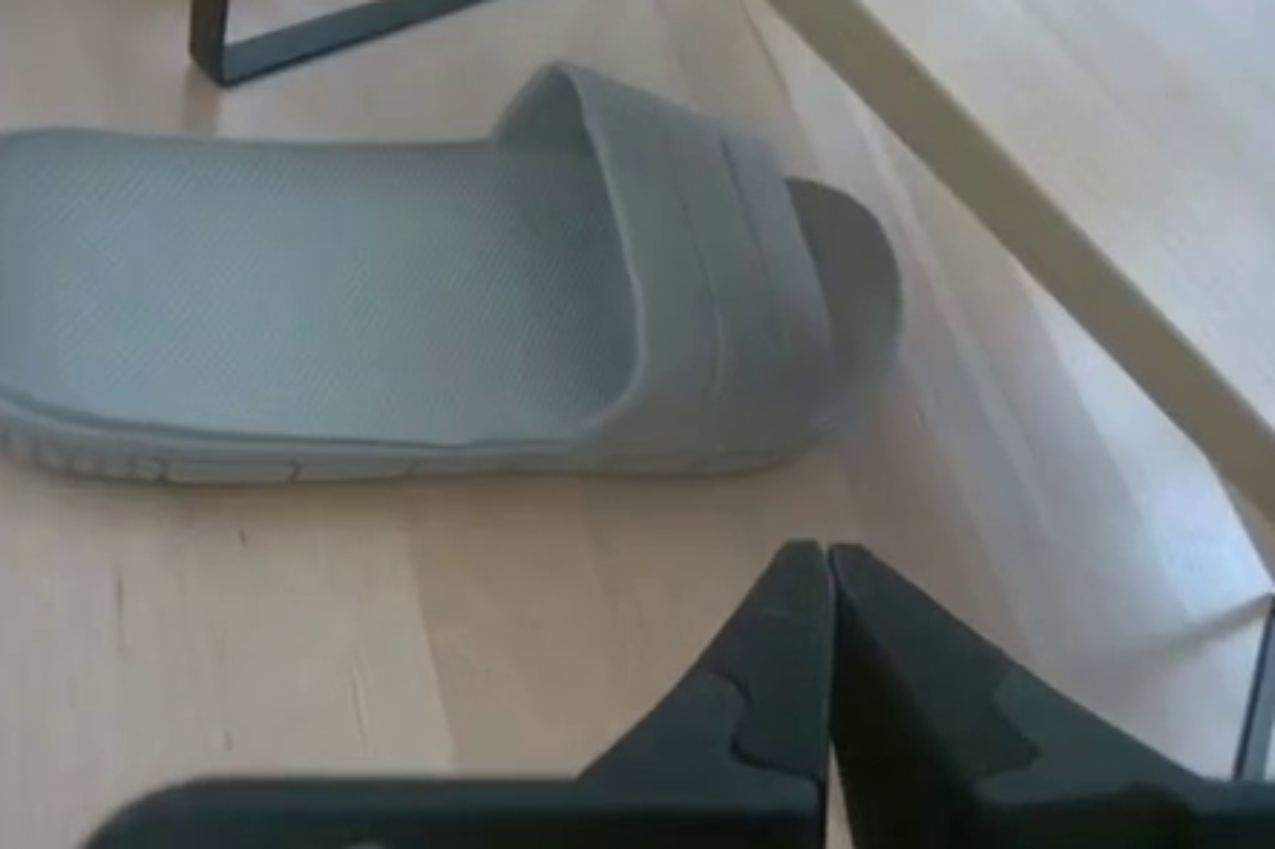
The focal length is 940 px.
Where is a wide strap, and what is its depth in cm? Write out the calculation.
Position in the image: (729, 389)
Edges: (618, 85), (734, 453)
Size in pixels = √((734 − 618)² + (453 − 85)²) = 386 px
Real size ≈ 10.2 cm
Depth = focal length × real size ÷ size in pixels = 940 × 10.2 ÷ 386 = 24.8 cm
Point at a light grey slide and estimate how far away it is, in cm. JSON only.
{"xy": [562, 297], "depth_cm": 24.9}
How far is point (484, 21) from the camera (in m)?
0.321
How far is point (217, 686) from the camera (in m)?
0.192
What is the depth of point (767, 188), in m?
0.267
